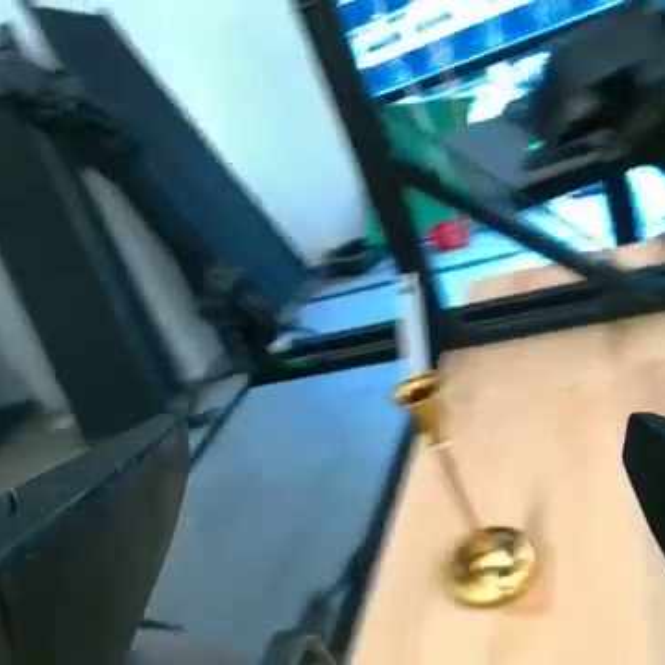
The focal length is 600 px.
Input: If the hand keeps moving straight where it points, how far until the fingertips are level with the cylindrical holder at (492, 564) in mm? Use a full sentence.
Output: To be level with the cylindrical holder at (492, 564), the gripper must still advance 240 millimetres.
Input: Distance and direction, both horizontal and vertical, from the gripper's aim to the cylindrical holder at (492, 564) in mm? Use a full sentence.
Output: To center the cylindrical holder at (492, 564) on the tool axis, the gripper moves 80 millimetres to the right and 245 millimetres down.
